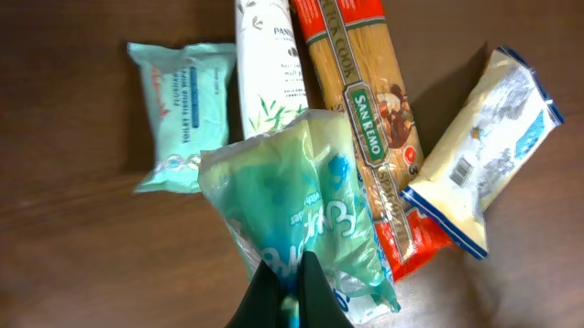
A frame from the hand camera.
Depth to pixel (525, 89), please.
a. 0.33 m
b. 0.46 m
c. 0.23 m
d. 0.17 m
a.
I need to know if pixel (183, 34) is closer than 0.17 m to the camera.
a. No
b. Yes
a.
Estimate the depth separation of pixel (417, 240) relative to pixel (303, 265).
a. 0.20 m
b. 0.28 m
a.
